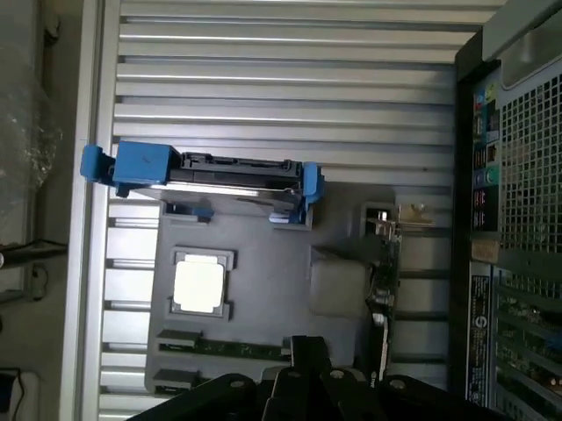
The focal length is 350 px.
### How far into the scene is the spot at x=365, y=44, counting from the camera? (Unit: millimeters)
328 millimeters

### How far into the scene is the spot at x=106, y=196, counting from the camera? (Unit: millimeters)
329 millimeters

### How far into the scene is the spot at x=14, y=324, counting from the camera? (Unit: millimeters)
1179 millimeters

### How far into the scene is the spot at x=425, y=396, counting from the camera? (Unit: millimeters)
93 millimeters

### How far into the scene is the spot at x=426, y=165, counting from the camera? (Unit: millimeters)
320 millimeters

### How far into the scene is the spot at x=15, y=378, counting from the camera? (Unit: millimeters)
1147 millimeters

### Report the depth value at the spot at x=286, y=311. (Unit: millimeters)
313 millimeters

